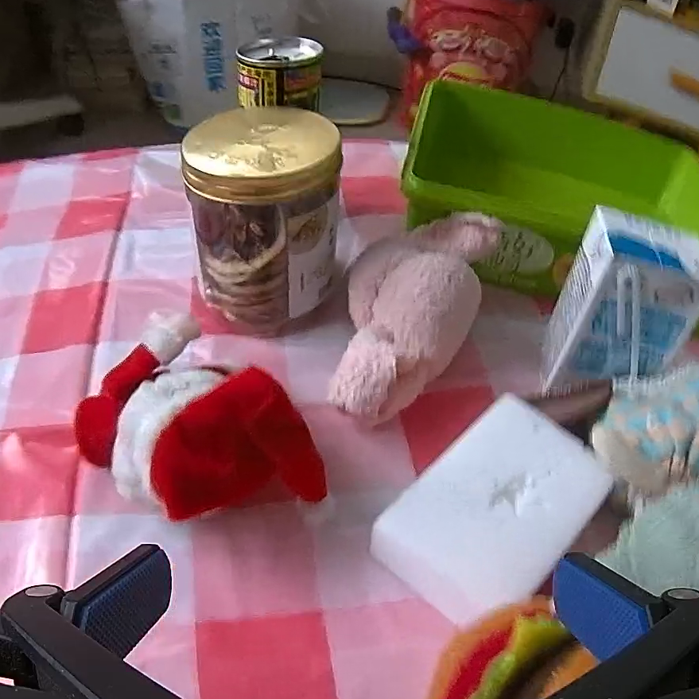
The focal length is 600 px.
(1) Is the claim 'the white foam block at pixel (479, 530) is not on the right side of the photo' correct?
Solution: no
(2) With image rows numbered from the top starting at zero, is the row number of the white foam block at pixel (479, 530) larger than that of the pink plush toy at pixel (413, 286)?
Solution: yes
